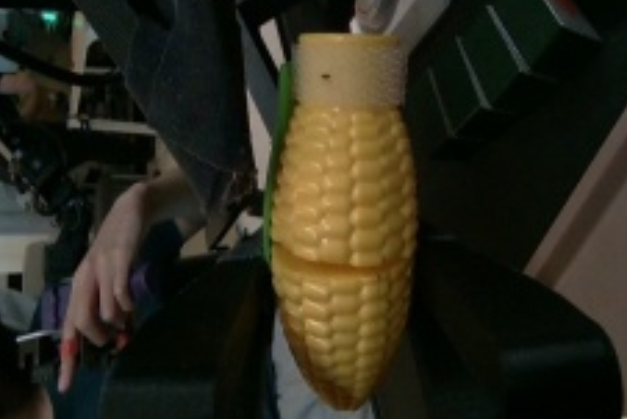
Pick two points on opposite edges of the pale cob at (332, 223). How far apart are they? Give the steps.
Physical span ≈ 3.1 cm
Edges: (273, 223), (414, 223)
Span in the image = 414 − 273 = 141 px
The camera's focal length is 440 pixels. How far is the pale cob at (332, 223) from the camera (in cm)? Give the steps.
Depth = focal length × physical span / span in the image = 440 × 3.1 / 141 = 9.7 cm
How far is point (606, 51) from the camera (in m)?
0.205
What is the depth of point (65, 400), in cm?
60.2
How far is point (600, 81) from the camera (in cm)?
20.7
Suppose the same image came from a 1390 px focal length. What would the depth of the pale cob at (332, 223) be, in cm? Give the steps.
Depth = focal length × physical span / span in the image = 1390 × 3.1 / 141 = 30.6 cm
